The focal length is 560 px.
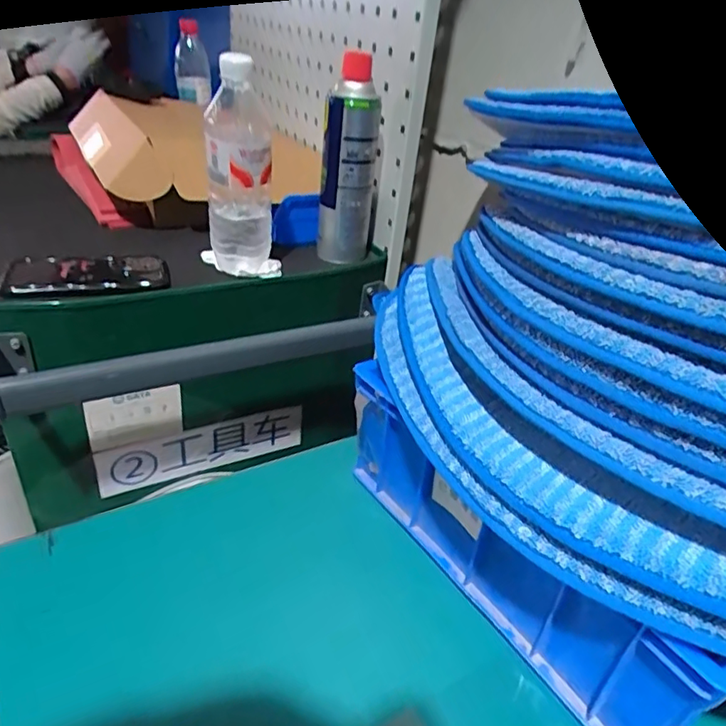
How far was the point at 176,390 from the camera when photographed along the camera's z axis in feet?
2.115

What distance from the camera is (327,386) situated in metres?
0.746

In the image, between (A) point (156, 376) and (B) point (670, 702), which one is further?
(A) point (156, 376)

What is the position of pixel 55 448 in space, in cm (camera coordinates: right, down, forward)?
(-44.8, 12.4, 81.1)

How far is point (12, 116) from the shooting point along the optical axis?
1.017 metres

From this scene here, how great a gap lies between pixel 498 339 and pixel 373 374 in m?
0.134

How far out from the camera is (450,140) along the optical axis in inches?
30.73

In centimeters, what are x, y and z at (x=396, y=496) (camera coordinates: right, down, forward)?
(3.2, 12.5, 52.0)

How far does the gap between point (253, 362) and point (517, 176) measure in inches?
13.00

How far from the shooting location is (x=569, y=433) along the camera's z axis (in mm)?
324

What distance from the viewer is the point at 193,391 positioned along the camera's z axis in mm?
660

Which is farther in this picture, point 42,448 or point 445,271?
point 42,448

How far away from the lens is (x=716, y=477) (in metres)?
0.278

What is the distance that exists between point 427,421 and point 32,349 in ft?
1.335

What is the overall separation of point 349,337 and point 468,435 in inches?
11.49

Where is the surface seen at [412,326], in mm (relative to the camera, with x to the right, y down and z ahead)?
(42, -31, 471)

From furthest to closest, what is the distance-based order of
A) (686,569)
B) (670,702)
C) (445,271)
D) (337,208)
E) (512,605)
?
(337,208) → (445,271) → (512,605) → (670,702) → (686,569)

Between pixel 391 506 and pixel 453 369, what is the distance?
0.536 feet

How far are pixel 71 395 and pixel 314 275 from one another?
29.7cm

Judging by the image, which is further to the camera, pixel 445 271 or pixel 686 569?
pixel 445 271

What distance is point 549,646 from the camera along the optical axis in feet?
1.325

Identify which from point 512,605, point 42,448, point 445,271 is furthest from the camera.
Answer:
point 42,448

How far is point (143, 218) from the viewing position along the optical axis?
0.739m
